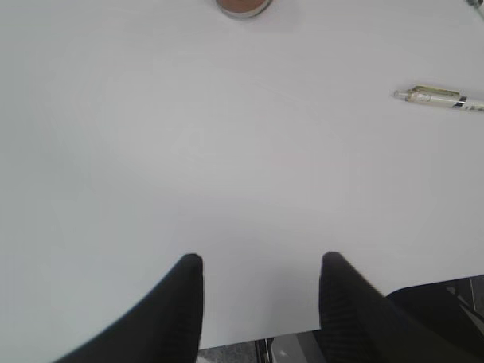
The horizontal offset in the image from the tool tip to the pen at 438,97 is 16 centimetres right.
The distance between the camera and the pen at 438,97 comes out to 35 centimetres.
